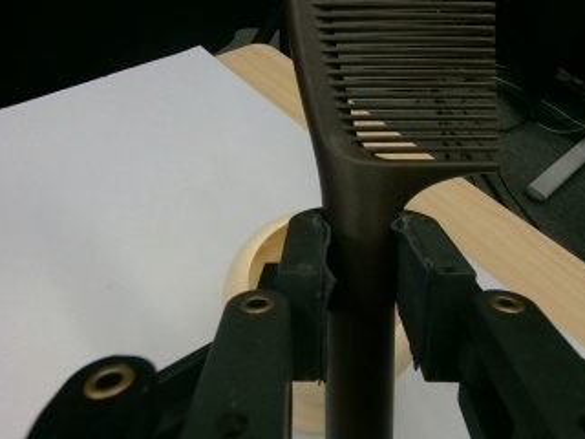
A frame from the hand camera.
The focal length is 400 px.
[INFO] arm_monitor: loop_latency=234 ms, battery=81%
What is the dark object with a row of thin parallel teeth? It is a comb.
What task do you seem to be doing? I seem to be holding a comb by its handle above a round, pale wooden container, perhaps to pick it up or put it in.
In this image, which is closer: point (573,28) or point (408,401)? Point (408,401)
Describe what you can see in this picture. A black two-fingered gripper holds a dark comb upright by its handle, with a round, pale wooden container behind it, a white surface and light wood edging beneath, and a dark floor with cables in the background.
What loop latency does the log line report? The log line reports a loop latency of 234 ms.
How far does the brown comb at (397,90) lie from the point of view of this shot? 8.0 cm
From where the camera sits, does point (529,147) lie nearer than point (106,112)? (yes/no) No
